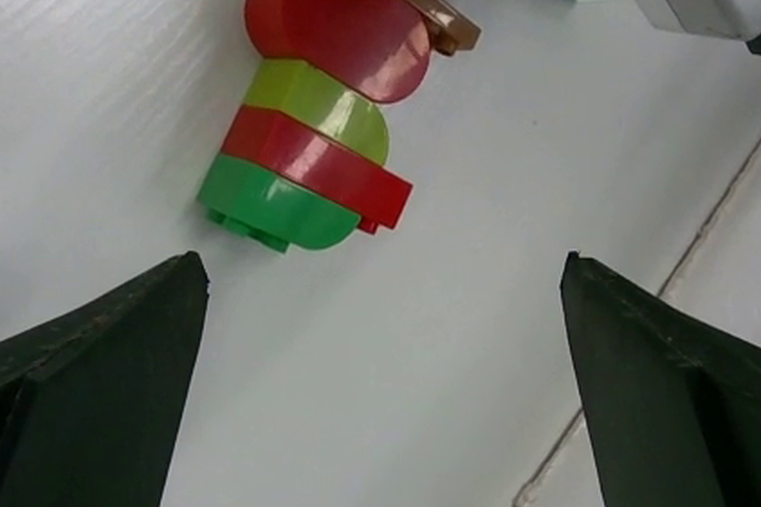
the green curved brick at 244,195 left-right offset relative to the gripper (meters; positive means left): 0.05
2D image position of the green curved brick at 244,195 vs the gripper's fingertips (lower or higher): higher
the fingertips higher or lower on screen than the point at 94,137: lower
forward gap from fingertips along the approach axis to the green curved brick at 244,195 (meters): 0.07
